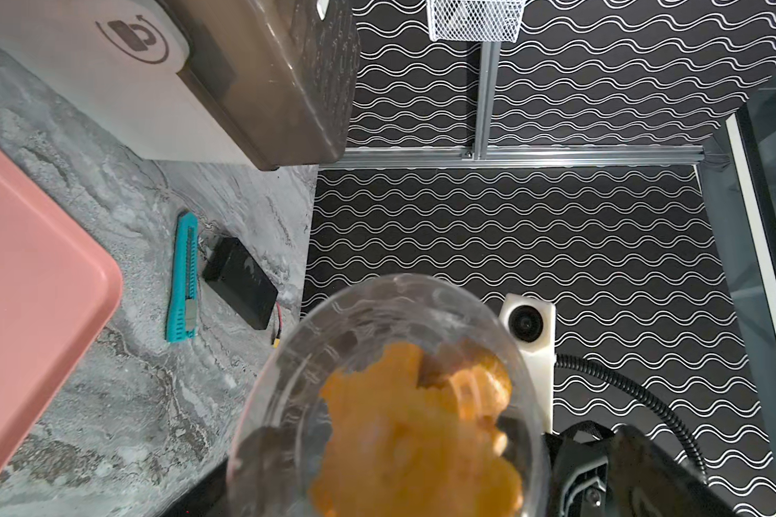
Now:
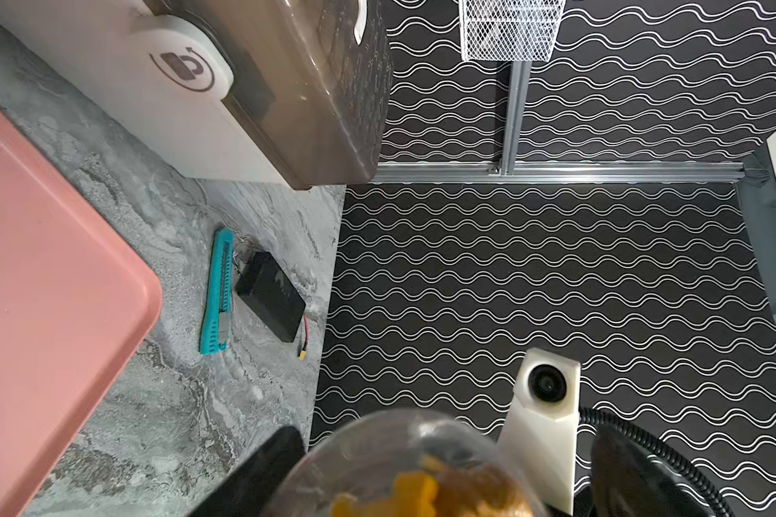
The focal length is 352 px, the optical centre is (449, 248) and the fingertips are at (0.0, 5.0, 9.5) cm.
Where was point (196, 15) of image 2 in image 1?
out of view
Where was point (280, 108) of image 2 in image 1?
[242, 85]
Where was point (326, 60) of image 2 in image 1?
[287, 34]
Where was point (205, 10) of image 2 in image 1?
out of view
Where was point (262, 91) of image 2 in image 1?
[221, 67]
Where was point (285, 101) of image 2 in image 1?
[247, 79]
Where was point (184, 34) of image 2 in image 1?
[133, 1]
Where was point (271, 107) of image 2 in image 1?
[232, 84]
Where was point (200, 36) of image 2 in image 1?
[150, 3]
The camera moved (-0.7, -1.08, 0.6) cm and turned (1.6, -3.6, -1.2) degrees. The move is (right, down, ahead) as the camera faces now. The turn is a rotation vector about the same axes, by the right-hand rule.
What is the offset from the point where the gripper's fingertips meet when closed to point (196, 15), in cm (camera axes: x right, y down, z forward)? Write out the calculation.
Match in image 1: out of view, so can't triangulate
Estimated depth ≈ 20.7 cm
Right of the camera ≈ -14.9 cm
Down from the camera ≈ -12.9 cm
From the fingertips = (right, down, depth) - fingertips = (-14.9, -12.9, 20.7) - (0.0, 5.0, 9.5) = (-14.9, -17.9, 11.2) cm
Between the fingers? no
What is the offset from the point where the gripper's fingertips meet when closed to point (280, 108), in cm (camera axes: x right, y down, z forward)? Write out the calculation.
Match in image 1: (242, 85)
Lens distortion: small, but non-square pixels can throw off triangulation
Estimated depth ≈ 26.9 cm
Right of the camera ≈ -12.9 cm
Down from the camera ≈ -10.0 cm
From the fingertips = (right, down, depth) - fingertips = (-12.9, -10.0, 26.9) - (0.0, 5.0, 9.5) = (-12.9, -15.0, 17.4) cm
Between the fingers? no
